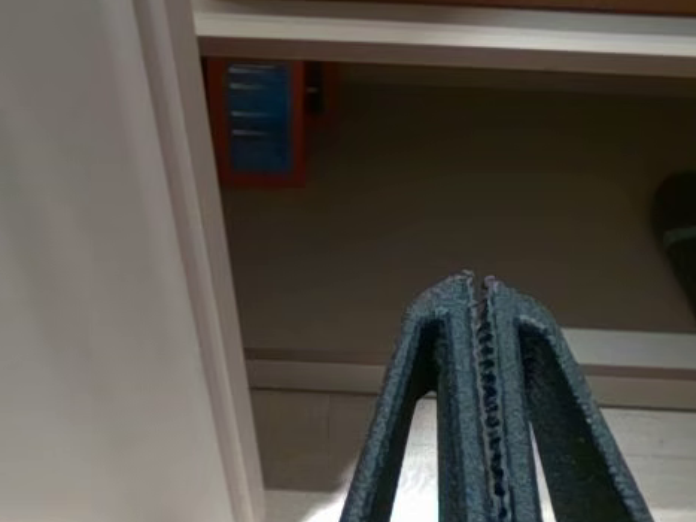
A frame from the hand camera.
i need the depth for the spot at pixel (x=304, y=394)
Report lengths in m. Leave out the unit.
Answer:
1.024
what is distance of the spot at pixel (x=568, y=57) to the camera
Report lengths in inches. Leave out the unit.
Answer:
29.2
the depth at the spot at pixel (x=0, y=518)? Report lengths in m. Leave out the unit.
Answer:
0.886
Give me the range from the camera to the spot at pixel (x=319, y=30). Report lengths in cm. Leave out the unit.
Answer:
76.0
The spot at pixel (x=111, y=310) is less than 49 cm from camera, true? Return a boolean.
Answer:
False
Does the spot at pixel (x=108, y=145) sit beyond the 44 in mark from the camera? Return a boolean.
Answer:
False
